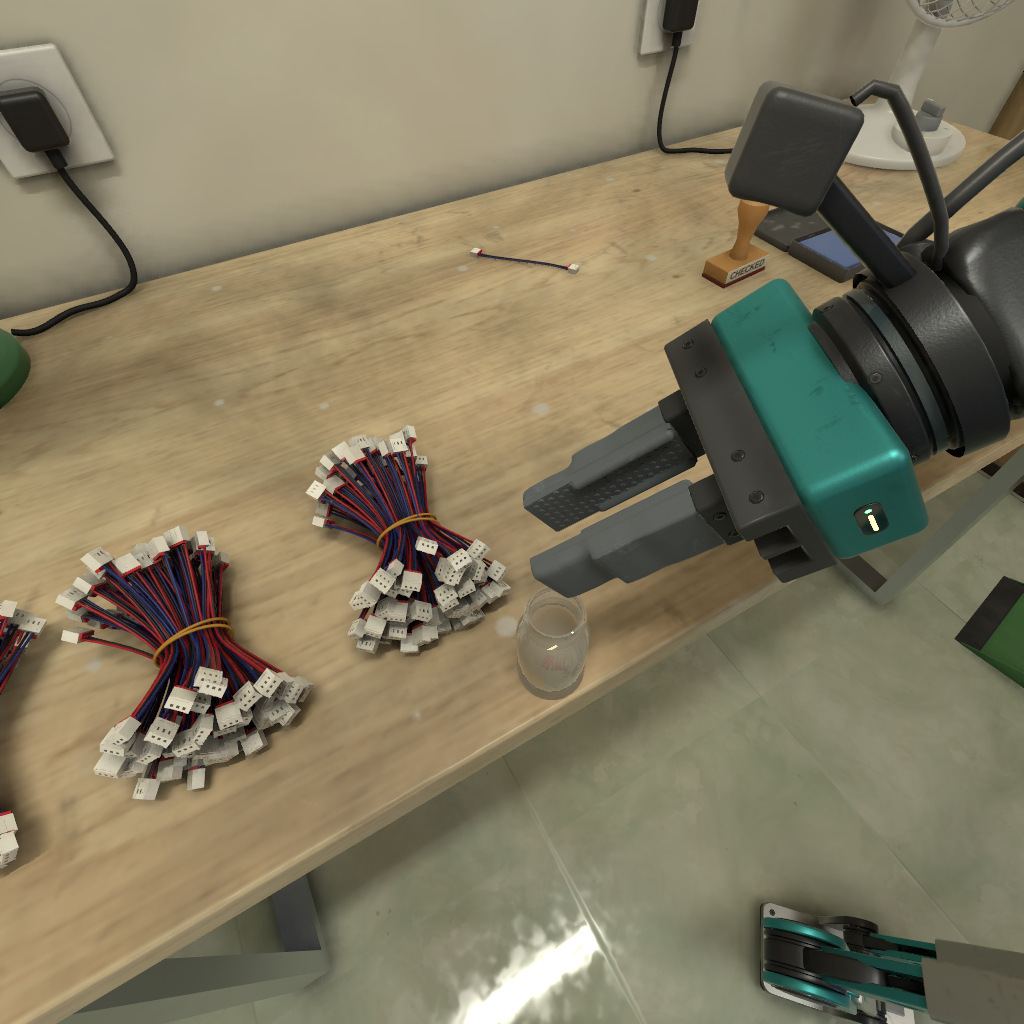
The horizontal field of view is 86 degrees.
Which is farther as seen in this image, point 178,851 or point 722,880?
point 722,880

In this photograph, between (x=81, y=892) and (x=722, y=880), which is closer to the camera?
(x=81, y=892)

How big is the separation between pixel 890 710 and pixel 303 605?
118.8cm

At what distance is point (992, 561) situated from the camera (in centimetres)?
128.1

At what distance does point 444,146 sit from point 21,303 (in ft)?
1.582

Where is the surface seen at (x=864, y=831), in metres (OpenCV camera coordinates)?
(0.612, 0.554, 0.953)

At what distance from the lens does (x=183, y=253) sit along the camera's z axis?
1.955 ft

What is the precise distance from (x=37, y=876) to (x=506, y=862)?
828 mm

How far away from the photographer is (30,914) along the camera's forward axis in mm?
249

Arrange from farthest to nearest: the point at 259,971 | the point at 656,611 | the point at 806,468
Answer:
the point at 259,971
the point at 656,611
the point at 806,468

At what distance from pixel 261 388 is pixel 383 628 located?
28.7 cm

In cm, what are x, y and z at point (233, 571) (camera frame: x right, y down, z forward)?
(-18.2, 3.9, 36.0)

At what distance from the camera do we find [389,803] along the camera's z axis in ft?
0.900

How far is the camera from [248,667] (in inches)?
10.81

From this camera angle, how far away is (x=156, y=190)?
1.796ft

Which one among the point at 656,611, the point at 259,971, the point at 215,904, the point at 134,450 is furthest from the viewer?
the point at 259,971

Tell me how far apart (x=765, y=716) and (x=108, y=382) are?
3.796 ft

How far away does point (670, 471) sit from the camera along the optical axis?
23.8cm

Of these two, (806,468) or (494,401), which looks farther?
(494,401)

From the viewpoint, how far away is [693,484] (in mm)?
199

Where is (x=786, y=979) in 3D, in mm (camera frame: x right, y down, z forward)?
(252, 429, 504)

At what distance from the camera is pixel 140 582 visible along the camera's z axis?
29.3 cm

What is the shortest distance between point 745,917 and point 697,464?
0.868 metres
